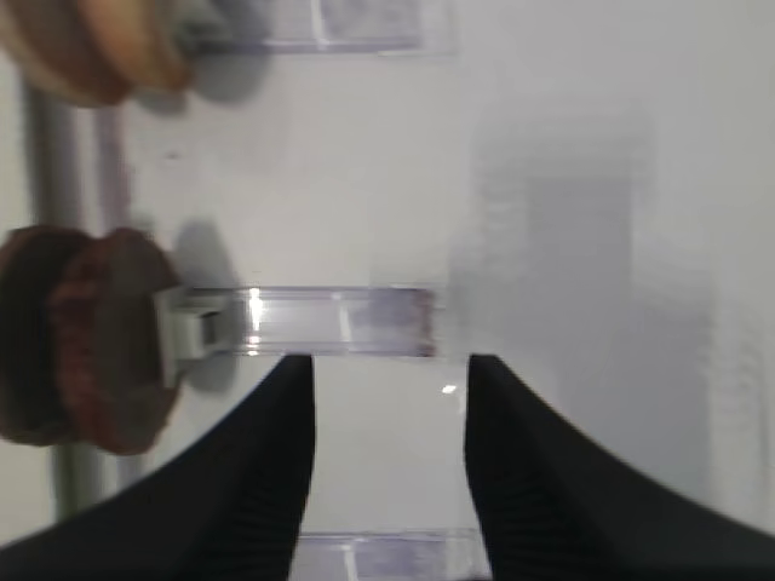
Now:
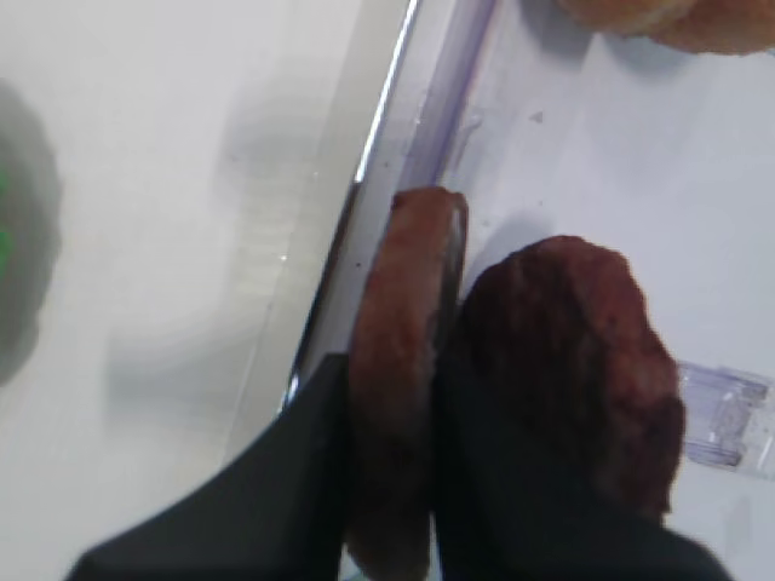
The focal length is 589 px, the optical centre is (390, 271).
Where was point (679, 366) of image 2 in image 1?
[347, 290]
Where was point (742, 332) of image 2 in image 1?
[391, 253]
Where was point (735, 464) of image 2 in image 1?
[432, 354]
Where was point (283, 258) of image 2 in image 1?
hidden
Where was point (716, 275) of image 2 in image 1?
[350, 218]
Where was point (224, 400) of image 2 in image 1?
hidden
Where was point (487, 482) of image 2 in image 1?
on the gripper
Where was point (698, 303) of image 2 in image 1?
[343, 242]
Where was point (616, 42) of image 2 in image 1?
[207, 92]
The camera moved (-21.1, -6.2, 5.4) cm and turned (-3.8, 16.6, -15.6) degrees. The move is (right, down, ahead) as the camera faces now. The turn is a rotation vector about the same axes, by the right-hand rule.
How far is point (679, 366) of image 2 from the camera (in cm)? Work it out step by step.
Same point in image 1: (347, 290)
Lens distortion: small
Corrected for the turn = (347, 290) rotated by (3.8, -16.6, 15.6) degrees = (170, 214)
Parallax in x = 170 - 679 = -509 px
Pixels from centre = 170 - 390 = -220 px
Depth = (focal length × move right - pixels from centre × move ahead) / parallax = (589 × (-21.1) - (-220) × 5.4) / (-509) = (-12427.9 - (-1188)) / (-509) = -11239.9 / (-509) = 22.1 cm
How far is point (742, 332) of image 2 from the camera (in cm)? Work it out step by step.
Same point in image 1: (391, 253)
Lens distortion: small
Corrected for the turn = (391, 253) rotated by (3.8, -16.6, 15.6) degrees = (228, 189)
Parallax in x = 228 - 742 = -514 px
Pixels from centre = 228 - 390 = -162 px
Depth = (focal length × move right - pixels from centre × move ahead) / parallax = (589 × (-21.1) - (-162) × 5.4) / (-514) = (-12427.9 - (-874.8)) / (-514) = -11553.1 / (-514) = 22.5 cm
